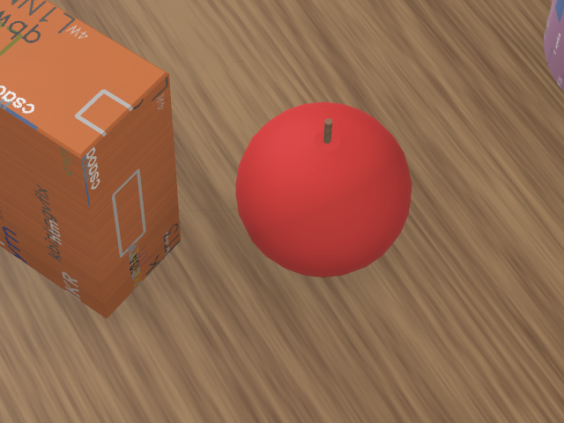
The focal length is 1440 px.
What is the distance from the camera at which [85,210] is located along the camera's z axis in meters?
0.44

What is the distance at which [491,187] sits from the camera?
20.85 inches

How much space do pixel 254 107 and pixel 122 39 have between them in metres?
0.06

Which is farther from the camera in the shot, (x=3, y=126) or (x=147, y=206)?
(x=147, y=206)

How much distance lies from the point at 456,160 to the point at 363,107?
0.04m

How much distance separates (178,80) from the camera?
0.56 metres

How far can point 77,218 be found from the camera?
450mm

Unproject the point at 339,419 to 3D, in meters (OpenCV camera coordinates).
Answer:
(0.019, 0.069, 0.475)

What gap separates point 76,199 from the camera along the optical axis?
440 millimetres

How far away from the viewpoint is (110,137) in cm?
42.7

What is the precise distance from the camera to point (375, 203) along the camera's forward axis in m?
0.47

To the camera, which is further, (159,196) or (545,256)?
(545,256)

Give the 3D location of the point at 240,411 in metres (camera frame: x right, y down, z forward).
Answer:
(-0.014, 0.066, 0.476)

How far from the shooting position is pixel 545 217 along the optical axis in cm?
52.2

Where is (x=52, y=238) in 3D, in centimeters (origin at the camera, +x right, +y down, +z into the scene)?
(-7.6, 0.9, 47.4)

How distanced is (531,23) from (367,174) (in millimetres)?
144

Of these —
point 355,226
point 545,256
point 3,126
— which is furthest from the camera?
point 545,256

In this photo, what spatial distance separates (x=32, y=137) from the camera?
429 mm

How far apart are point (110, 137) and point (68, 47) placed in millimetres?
35

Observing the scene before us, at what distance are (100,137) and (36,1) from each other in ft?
0.19

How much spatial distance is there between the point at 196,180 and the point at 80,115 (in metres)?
0.11

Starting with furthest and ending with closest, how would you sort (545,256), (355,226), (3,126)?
(545,256) → (355,226) → (3,126)
